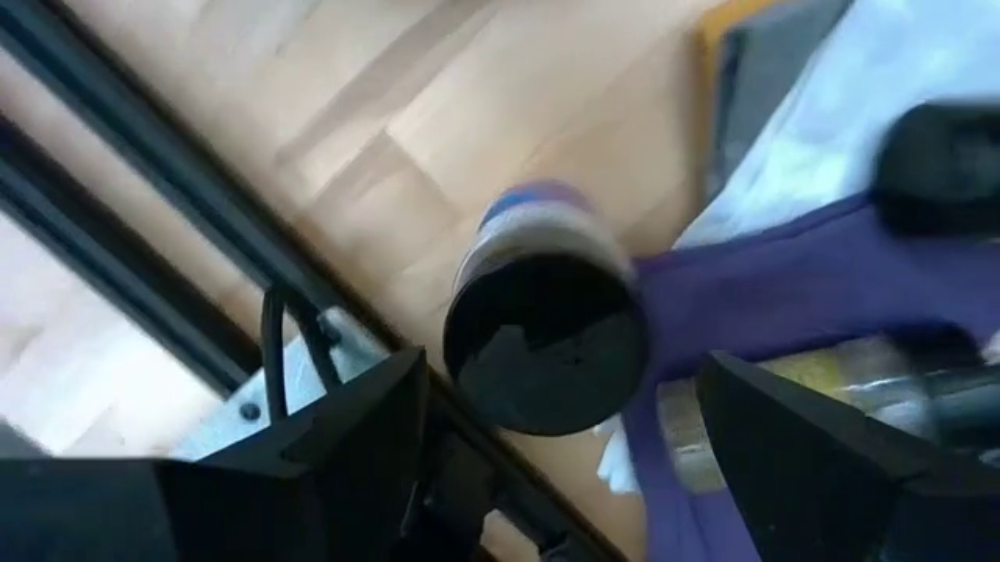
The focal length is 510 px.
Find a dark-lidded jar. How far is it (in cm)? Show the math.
Location: (544, 337)
Endpoints: (451, 306), (645, 325)
Span in pixels = sqrt((645 - 451)^2 + (325 - 306)^2) = 195 px
True span ≈ 4.0 cm
Distance = focal length * true span / span in pixels = 510 * 4.0 / 195 = 10.5 cm
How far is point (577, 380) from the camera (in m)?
0.108
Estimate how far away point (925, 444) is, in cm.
6.6
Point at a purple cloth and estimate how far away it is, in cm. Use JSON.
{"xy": [783, 297], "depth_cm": 18.8}
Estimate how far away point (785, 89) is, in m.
0.164
